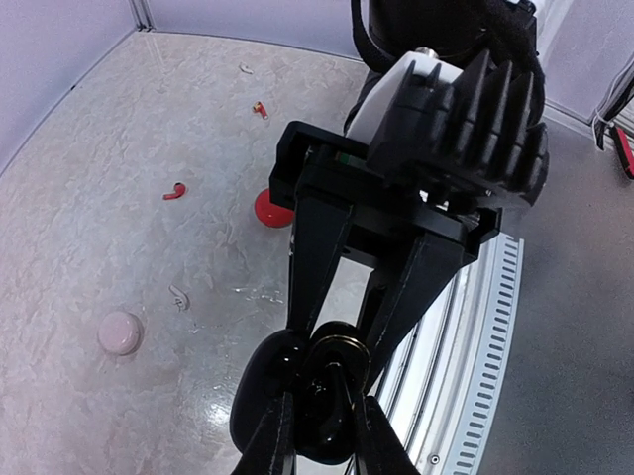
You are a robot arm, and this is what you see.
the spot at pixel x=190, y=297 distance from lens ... 365 mm
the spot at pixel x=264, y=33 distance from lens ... 643 mm
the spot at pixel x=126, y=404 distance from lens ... 307 mm
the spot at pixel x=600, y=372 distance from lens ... 314 mm
